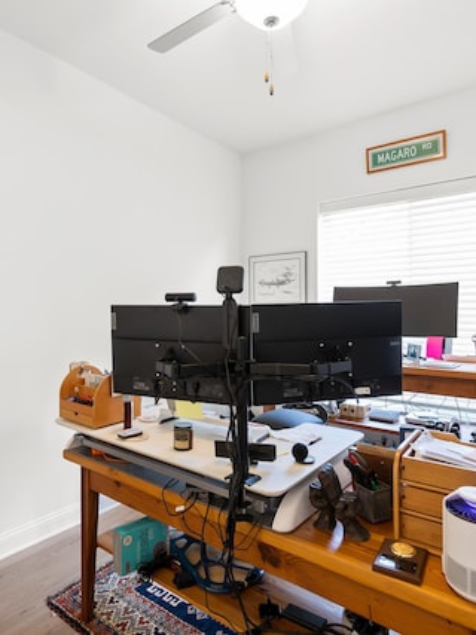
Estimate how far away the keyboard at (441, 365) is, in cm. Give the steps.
Edge pixels: (420, 363), (458, 367)
True size ≈ 22.8 cm
Size in pixels = sqrt((458 - 420)^2 + (367 - 363)^2) = 38 px
Focal length ≈ 410 px
Depth = focal length * true size / size in pixels = 410 * 22.8 / 38 = 246.0 cm
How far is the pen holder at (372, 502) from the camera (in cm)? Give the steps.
Edge pixels: (379, 481), (379, 524)
True size ≈ 11.6 cm
Size in pixels = 524 - 481 = 43 px
Depth = focal length * true size / size in pixels = 410 * 11.6 / 43 = 110.6 cm
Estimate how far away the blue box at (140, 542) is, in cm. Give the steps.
Edge pixels: (136, 519), (136, 571)
True size ≈ 20.7 cm
Size in pixels = 571 - 519 = 52 px
Depth = focal length * true size / size in pixels = 410 * 20.7 / 52 = 163.2 cm
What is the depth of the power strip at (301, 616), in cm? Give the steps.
Edge pixels: (283, 608), (326, 628)
True size ≈ 17.0 cm
Size in pixels = sqrt((326 - 283)^2 + (628 - 608)^2) = 47 px
Depth = focal length * true size / size in pixels = 410 * 17.0 / 47 = 148.3 cm
